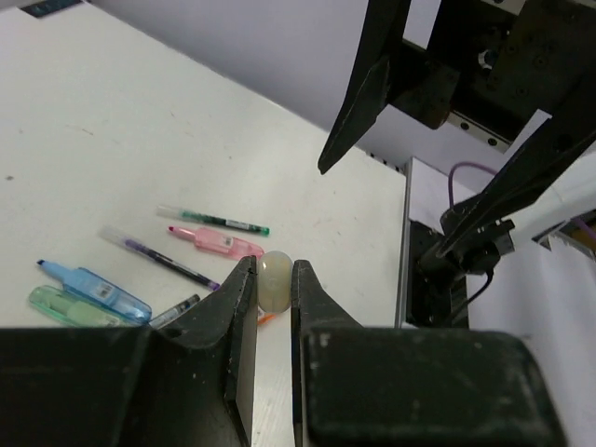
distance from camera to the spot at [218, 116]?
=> 23.2 inches
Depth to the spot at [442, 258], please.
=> 20.0 inches
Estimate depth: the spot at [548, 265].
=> 29.0 inches
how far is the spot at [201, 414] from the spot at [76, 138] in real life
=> 19.2 inches
